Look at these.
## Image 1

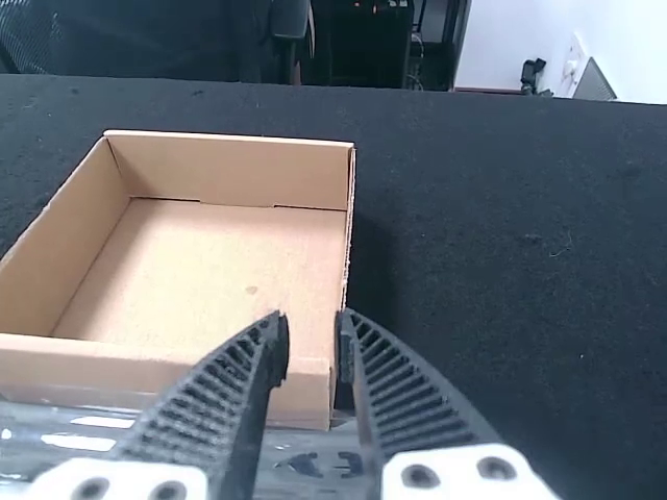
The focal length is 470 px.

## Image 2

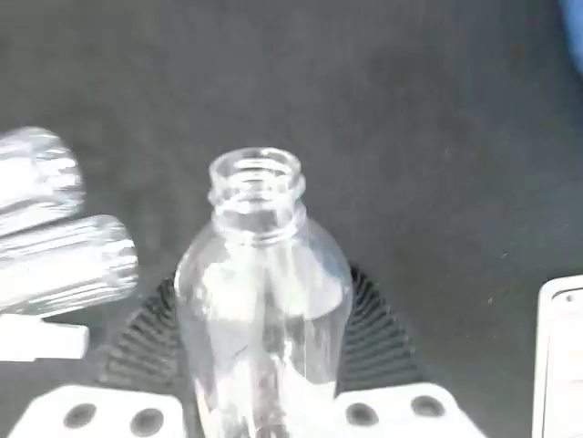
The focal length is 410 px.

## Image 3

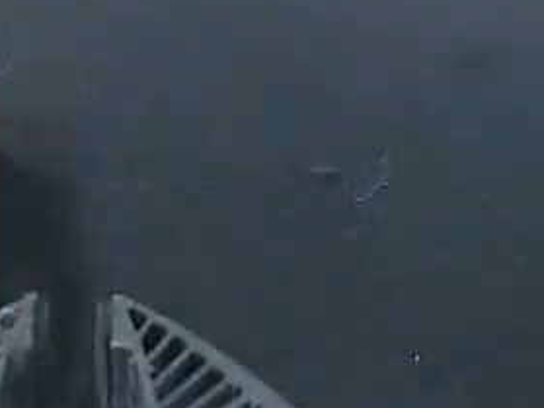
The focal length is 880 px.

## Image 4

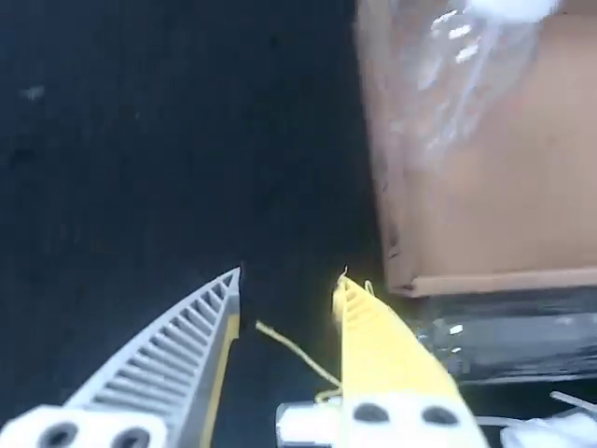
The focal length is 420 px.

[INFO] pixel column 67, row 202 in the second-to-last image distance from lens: 29.7 centimeters
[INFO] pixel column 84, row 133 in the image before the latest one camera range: 32.3 centimeters
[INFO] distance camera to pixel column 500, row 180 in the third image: 31.7 centimeters
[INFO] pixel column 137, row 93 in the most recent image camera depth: 23.7 centimeters
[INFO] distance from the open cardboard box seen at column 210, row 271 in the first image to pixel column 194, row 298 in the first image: 2.1 centimeters
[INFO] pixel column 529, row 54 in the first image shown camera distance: 154.8 centimeters
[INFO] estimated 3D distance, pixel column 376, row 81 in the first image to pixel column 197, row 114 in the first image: 134.1 centimeters
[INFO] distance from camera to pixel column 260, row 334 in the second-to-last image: 26.3 centimeters
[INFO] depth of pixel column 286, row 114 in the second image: 21.1 centimeters
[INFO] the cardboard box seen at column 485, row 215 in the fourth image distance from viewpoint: 22.1 centimeters
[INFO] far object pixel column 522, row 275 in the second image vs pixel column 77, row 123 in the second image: pixel column 522, row 275 in the second image
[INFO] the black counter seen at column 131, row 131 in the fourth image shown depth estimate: 23.3 centimeters
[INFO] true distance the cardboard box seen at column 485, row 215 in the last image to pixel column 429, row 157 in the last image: 4.1 centimeters
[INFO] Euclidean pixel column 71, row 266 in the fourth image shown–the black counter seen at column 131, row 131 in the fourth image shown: 7.9 centimeters
